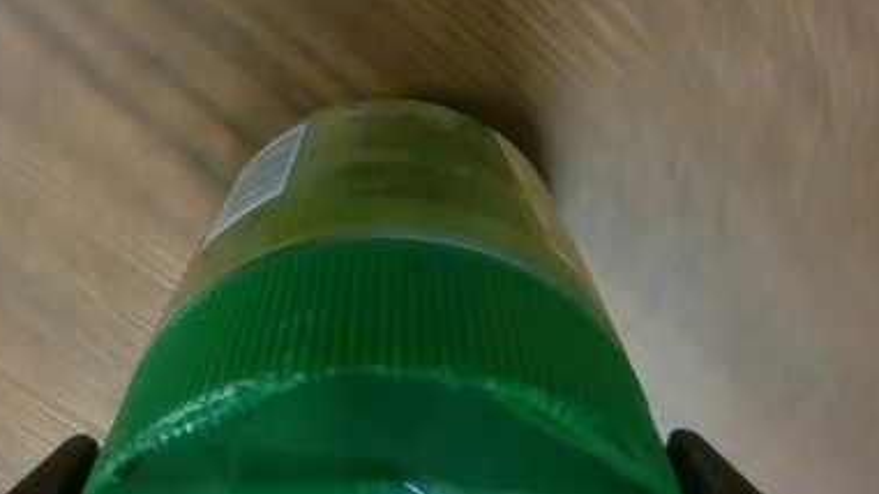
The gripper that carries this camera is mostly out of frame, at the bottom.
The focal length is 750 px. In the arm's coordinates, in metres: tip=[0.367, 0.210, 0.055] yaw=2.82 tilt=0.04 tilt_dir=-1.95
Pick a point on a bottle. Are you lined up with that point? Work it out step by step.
Bottle: at (384, 462)
Going straight down, the gripper lands at: (365, 260)
Gap right in the image ≈ 0.002 m
Gap up in the image ≈ 0.025 m, after correcting for the viewing angle (in raw pixels, the point is below the landing spot)
Image right, in the arm's axes = (cos(yaw), sin(yaw)) = (cos(2.82), sin(2.82)) = (-0.949, 0.316)
Image up, in the arm's axes = (-sin(yaw), cos(yaw)) = (-0.316, -0.949)
Move = gap right * image right + gap up * image up = 0.002 * (-0.949, 0.316) + 0.025 * (-0.316, -0.949) = (-0.010, -0.023) m
Goal = tip + move = (0.367, 0.210) + (-0.010, -0.023) = (0.357, 0.187) m
Length of the move = sqrt((-0.010)^2 + (-0.023)^2) = 0.025 m
Lined up (within 0.02 m)? 0.025 >= 0.02, so no
